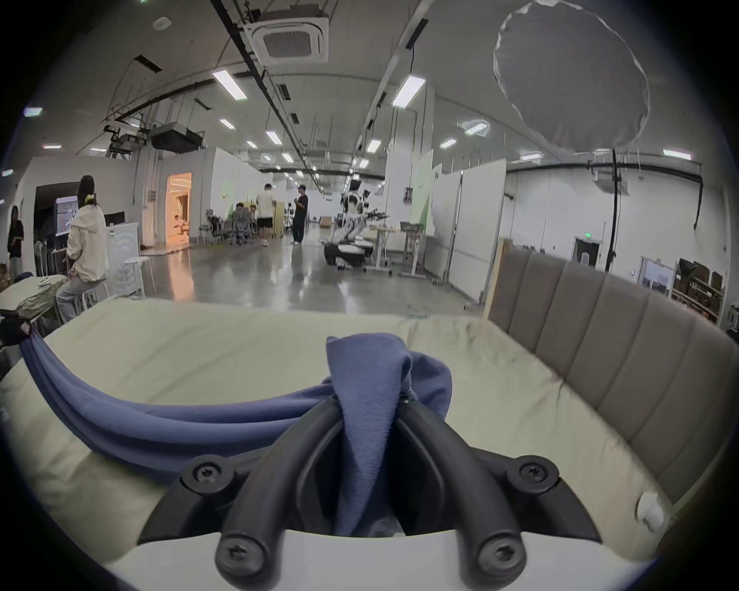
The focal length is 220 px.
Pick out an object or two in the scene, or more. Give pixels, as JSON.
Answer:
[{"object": "padded headboard", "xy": [624, 340]}]

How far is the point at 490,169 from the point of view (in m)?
2.099

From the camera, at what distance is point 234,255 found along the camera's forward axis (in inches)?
166.11

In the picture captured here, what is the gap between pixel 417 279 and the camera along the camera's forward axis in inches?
139.30

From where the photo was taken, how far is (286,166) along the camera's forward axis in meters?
6.702

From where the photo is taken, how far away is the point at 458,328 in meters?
0.802

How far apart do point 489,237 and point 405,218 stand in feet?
12.167

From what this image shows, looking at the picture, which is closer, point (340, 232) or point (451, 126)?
point (340, 232)

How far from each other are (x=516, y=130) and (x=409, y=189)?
5.394m

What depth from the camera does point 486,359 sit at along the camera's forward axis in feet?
1.957

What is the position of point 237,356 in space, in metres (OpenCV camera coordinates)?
(-0.340, 0.156, 0.485)

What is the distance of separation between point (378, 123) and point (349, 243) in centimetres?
496.1

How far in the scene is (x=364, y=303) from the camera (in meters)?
2.316

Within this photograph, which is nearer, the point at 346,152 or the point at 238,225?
the point at 238,225

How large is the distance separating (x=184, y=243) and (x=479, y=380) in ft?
26.274

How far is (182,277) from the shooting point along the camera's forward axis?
256.9 cm

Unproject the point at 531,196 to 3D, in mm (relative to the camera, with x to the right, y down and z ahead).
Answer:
(7837, -4814, 8018)

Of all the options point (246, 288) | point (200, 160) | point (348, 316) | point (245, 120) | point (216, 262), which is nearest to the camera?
point (348, 316)
